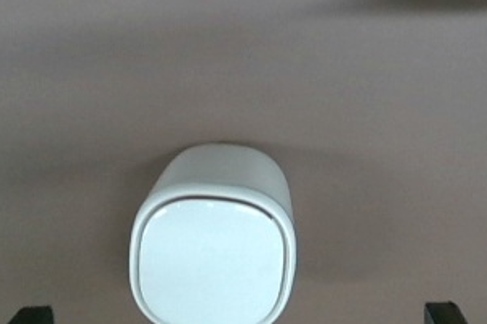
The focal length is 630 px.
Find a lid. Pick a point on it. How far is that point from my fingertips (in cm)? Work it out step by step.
Where the fingertips would meet: pixel (246, 298), depth ≈ 15.5 cm
Lid: pixel (211, 264), depth ≈ 49.8 cm
Forward = object depth − fingertip depth = 49.8 − 15.5 = 34.3 cm
Right of the fingertips ≈ -5.0 cm
Down from the fingertips ≈ 9.1 cm
Total distance = √(forward² + right² + down²) = √(34.3² + (-5.0)² + 9.1²) = 35.8 cm
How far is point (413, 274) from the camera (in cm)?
65.5
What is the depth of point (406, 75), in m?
0.608
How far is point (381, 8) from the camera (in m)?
0.594
